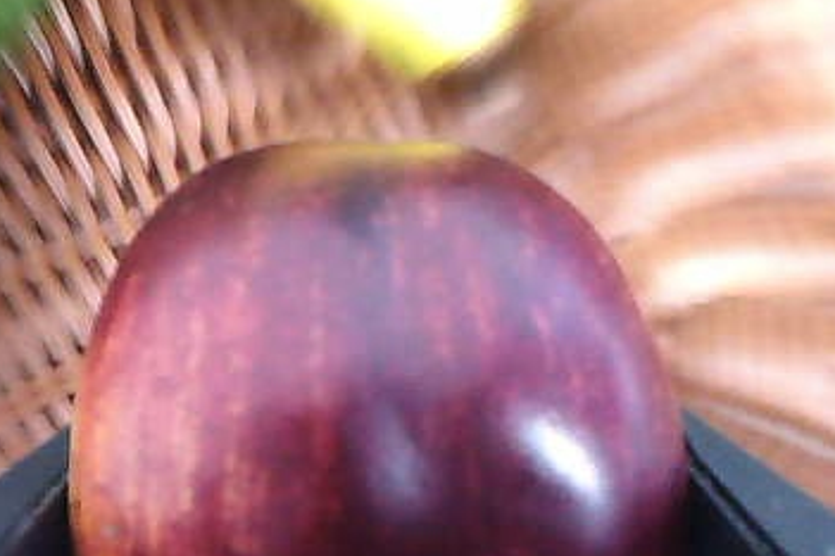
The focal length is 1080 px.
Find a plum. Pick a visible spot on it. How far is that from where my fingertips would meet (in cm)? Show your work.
Where the fingertips would meet: pixel (392, 443), depth: about 12.3 cm
Plum: pixel (379, 447), depth: about 8.7 cm
Ahead = object depth - fingertip depth = 8.7 - 12.3 = -3.6 cm
Right of the fingertips: about -0.1 cm
Down from the fingertips: about -0.8 cm
Straight-line distance = sqrt(ahead^2 + right^2 + down^2) = sqrt((-3.6)^2 + (-0.1)^2 + (-0.8)^2) = 3.7 cm
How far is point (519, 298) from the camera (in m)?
0.095
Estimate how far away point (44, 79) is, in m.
0.187
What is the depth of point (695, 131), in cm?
16.9
